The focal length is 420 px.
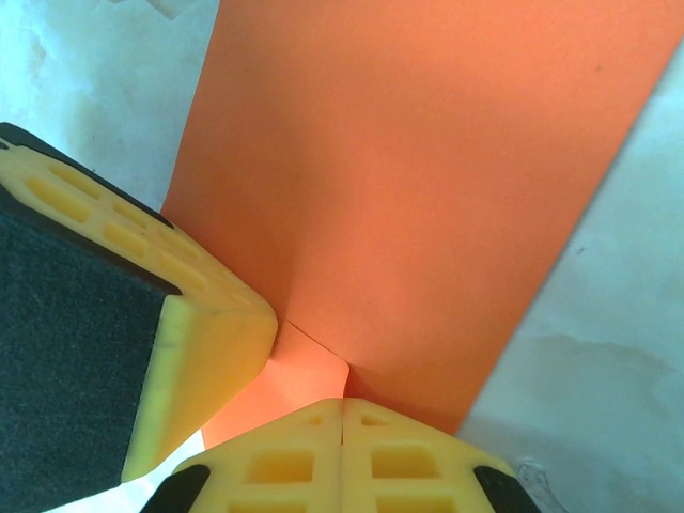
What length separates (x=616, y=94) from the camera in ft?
0.210

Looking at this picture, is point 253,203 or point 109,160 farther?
point 109,160

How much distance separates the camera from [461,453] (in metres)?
0.066

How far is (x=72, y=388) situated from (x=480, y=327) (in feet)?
0.219

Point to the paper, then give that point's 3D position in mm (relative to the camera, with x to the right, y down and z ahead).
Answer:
(428, 182), at (16, -15, 79)

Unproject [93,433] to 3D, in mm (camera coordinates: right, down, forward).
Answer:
(-37, 26, 62)

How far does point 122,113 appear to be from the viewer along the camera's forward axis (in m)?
0.122

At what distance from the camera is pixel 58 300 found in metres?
0.057

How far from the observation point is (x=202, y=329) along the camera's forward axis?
7.0 cm

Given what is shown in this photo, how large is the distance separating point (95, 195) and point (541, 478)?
0.101 metres

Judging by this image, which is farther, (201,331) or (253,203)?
(253,203)

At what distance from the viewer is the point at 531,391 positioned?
7.4 centimetres

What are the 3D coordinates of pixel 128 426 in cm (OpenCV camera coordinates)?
(-3.3, 2.6, 6.4)

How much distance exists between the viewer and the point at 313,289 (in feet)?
0.309

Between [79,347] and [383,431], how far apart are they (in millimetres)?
50

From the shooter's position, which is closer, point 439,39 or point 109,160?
point 439,39

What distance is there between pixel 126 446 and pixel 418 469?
0.155 ft

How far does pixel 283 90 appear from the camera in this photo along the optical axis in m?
0.094
